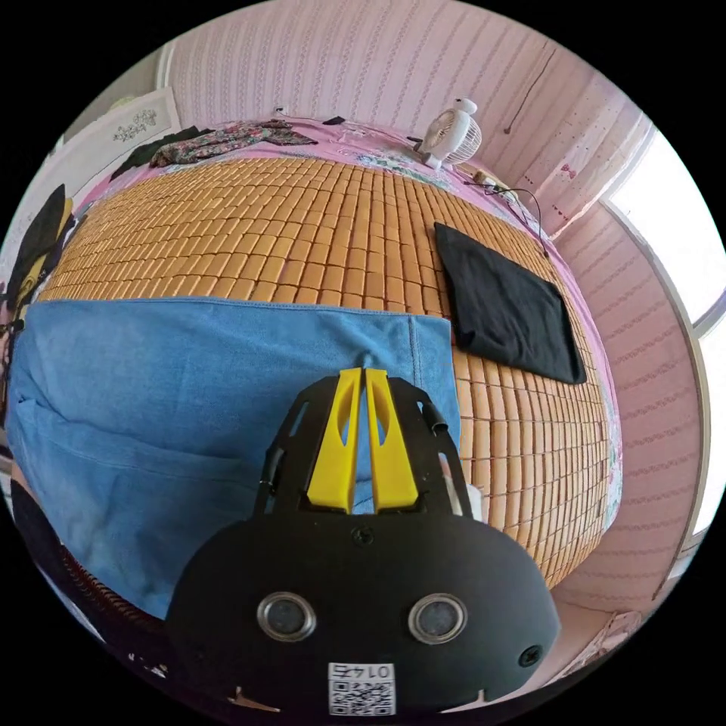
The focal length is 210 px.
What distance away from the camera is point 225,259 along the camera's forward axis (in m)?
0.20

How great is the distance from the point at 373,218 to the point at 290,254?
0.500 feet

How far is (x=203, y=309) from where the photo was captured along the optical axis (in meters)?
0.17

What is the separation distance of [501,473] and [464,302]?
0.20 meters

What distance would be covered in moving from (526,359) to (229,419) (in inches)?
12.68

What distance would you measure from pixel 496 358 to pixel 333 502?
22.9cm

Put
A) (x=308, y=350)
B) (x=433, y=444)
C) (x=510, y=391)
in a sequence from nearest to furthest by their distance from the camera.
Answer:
(x=433, y=444), (x=308, y=350), (x=510, y=391)

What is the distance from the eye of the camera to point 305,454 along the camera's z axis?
0.07m

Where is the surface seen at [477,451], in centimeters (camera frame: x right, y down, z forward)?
(11.0, 7.9, 18.0)

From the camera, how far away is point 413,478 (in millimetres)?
63

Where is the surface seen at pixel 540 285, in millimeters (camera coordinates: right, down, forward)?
(330, -158, 297)

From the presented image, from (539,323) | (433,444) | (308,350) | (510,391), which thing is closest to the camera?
(433,444)

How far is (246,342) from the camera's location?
16.7cm

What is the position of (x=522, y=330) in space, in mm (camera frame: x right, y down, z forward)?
(221, -56, 246)

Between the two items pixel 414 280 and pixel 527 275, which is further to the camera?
pixel 527 275

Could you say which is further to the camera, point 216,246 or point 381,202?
point 381,202

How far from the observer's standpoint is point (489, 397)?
0.672ft

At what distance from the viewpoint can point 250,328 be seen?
0.565 feet

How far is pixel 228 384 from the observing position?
0.503 ft

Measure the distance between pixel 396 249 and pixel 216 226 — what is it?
0.26 meters

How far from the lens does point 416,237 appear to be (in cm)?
28.2

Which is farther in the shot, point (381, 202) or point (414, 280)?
point (381, 202)

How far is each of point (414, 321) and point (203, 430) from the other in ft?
0.69
